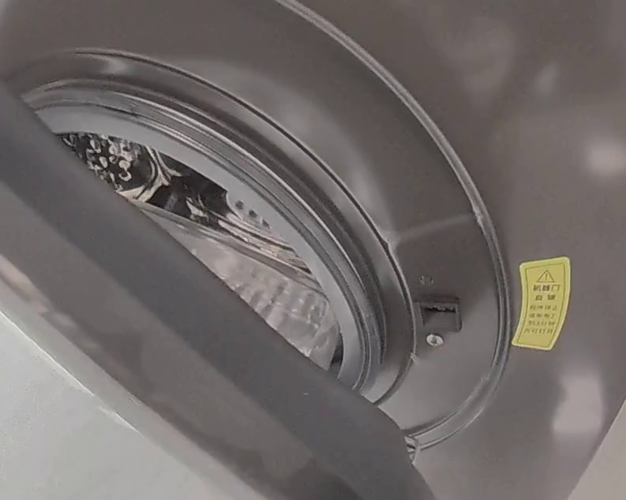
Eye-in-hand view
- Camera-to-point at column 324, row 54 range?
- 0.129 m
- Camera-to-point at column 412, row 177 range?
- 0.152 m
- Camera-to-point at column 111, row 430 range?
- 0.814 m
- Camera-to-point at column 478, row 487 range?
- 0.307 m
- Camera-to-point at column 428, row 363 range?
- 0.227 m
- Camera-to-point at column 410, row 387 range?
- 0.250 m
- How far does the point at column 565, row 82 lie from the point of view of this shot?
- 0.108 m
